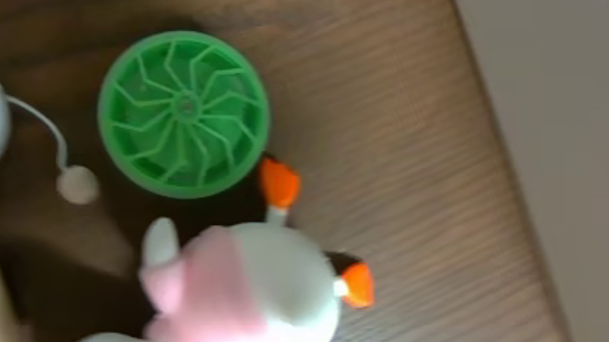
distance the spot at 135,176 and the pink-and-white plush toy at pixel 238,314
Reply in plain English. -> Taking depth into account, the spot at 135,176 and the pink-and-white plush toy at pixel 238,314 are 5 centimeters apart.
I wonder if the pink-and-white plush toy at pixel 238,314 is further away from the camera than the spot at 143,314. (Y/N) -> N
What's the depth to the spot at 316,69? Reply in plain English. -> Measured from the camera, the spot at 316,69 is 19 centimeters away.
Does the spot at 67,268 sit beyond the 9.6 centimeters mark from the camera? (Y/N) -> Y
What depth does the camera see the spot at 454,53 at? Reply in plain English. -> The camera sees the spot at 454,53 at a depth of 21 centimeters.
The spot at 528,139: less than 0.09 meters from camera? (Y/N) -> N
